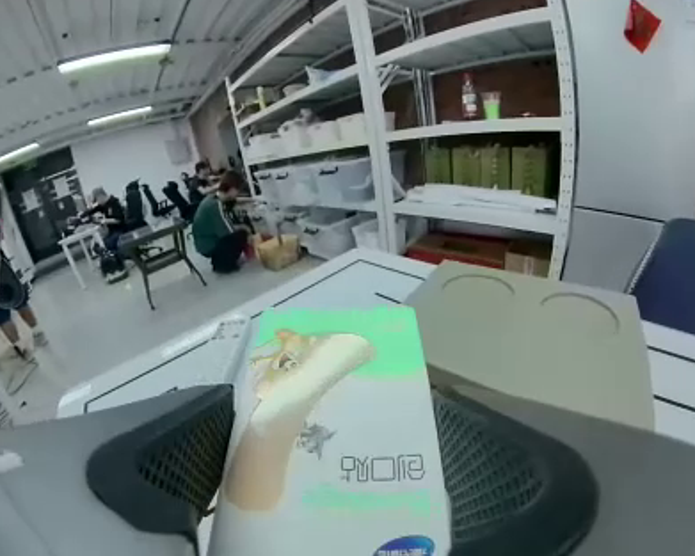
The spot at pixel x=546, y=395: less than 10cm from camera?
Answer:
No.
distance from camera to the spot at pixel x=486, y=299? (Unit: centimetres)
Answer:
Around 27.7cm.
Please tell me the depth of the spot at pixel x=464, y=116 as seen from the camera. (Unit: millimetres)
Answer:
Somewhere near 1129mm.
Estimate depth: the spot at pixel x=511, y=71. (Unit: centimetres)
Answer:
Estimated at 122.6cm.
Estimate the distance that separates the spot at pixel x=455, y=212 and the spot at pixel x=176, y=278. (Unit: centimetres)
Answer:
They're about 277.7cm apart.
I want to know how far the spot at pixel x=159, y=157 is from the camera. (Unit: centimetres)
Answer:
Approximately 489.6cm.
